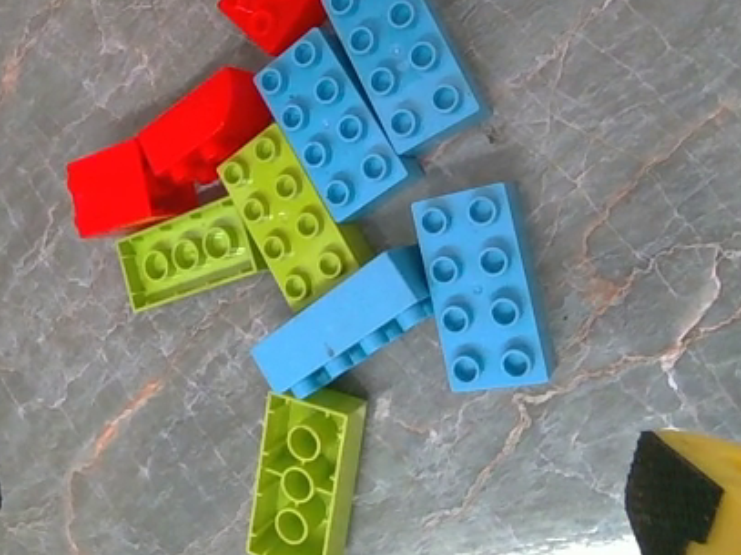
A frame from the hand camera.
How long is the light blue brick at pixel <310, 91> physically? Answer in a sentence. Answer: Along its longest axis, the light blue brick at pixel <310, 91> measures 0.06 m.
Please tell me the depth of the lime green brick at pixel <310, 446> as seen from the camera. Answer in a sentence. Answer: The distance from the camera to the lime green brick at pixel <310, 446> is 0.26 m.
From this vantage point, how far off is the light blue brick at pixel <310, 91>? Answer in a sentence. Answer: From the lens, the light blue brick at pixel <310, 91> is about 0.25 m away.
